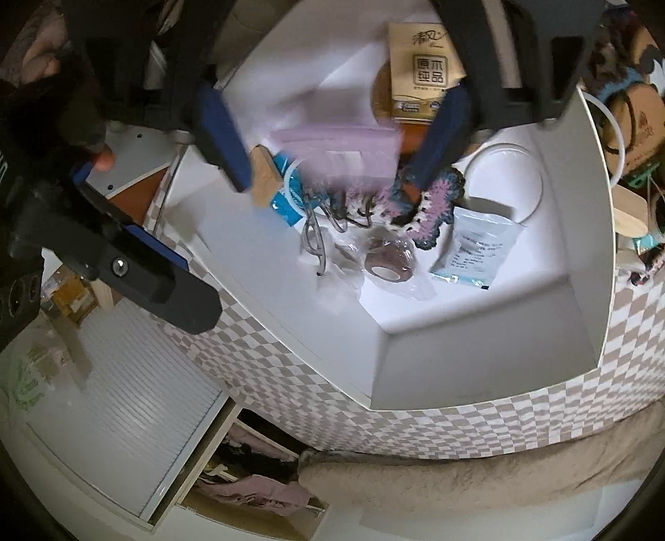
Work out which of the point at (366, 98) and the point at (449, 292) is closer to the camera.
The point at (366, 98)
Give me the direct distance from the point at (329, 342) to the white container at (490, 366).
6.8 inches
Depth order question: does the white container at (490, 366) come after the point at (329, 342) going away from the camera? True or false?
False
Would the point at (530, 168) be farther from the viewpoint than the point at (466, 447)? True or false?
False
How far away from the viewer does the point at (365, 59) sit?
6.3 inches
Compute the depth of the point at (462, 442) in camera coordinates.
20.2 inches
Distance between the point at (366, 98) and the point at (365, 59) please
1.3 inches
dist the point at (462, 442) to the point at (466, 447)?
2.3 inches
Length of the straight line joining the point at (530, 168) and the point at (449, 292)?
6.3 inches
